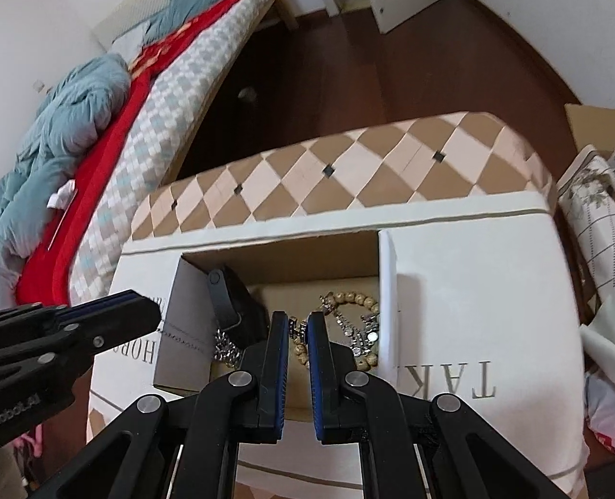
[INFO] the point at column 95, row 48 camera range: 158cm.
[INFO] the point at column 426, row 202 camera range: 26cm.
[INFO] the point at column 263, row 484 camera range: 20cm.
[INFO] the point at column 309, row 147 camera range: 35cm.
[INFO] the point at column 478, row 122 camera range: 28cm.
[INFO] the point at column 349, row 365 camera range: 9cm.
